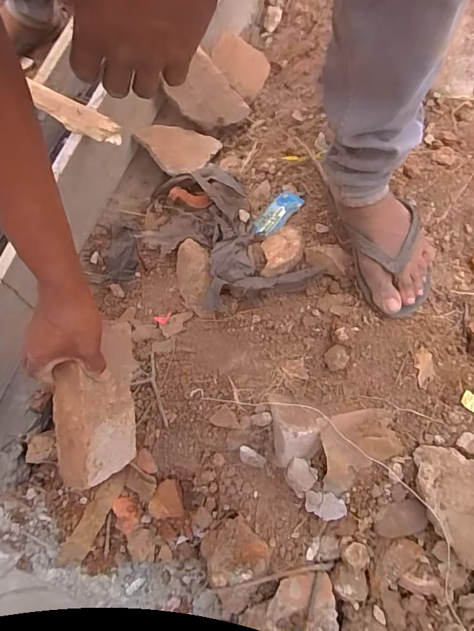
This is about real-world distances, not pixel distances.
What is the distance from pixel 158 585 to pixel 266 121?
80.5 cm

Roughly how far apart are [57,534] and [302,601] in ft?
1.20

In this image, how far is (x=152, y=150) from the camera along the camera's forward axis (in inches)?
28.37

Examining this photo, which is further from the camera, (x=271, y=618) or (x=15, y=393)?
(x=15, y=393)

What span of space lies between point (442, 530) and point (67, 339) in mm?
471

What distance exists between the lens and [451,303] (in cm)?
59.9

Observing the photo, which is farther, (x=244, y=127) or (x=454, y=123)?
(x=244, y=127)

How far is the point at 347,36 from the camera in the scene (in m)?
0.40

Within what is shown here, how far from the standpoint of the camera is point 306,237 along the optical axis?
2.080 ft

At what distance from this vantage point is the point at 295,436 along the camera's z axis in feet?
1.68

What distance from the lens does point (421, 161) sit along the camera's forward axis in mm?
635

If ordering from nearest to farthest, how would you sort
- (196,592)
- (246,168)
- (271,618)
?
(271,618), (196,592), (246,168)

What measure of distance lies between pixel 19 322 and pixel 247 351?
359mm

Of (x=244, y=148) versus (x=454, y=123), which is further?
(x=244, y=148)

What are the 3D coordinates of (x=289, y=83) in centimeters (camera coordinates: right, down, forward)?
(10.2, -45.1, 81.4)

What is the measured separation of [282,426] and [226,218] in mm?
354

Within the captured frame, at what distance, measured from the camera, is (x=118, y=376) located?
513 millimetres

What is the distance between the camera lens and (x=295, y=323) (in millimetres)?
598

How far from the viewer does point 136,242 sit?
2.315 feet

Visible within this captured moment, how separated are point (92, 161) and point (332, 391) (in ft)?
1.65

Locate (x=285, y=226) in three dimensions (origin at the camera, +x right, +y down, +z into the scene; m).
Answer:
(0.074, -0.137, 0.644)

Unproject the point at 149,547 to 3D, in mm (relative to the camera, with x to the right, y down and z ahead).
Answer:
(-124, 328, 592)

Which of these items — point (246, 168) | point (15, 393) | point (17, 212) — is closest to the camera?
point (17, 212)
